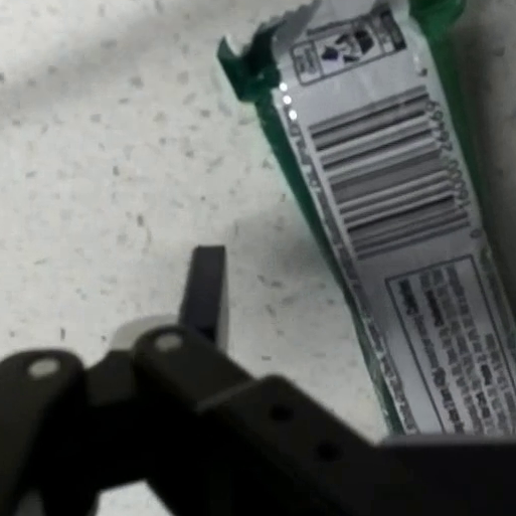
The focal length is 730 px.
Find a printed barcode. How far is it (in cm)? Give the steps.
Location: (393, 175)
Edges: (367, 104), (415, 243)
Span in the image = √((415 − 367)² + (243 − 104)²) = 147 px
Actual span ≈ 3.1 cm
Distance = focal length × actual span / span in the image = 730 × 3.1 / 147 = 15.4 cm
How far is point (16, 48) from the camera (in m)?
0.168
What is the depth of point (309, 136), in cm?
15.0
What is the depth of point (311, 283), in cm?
18.8
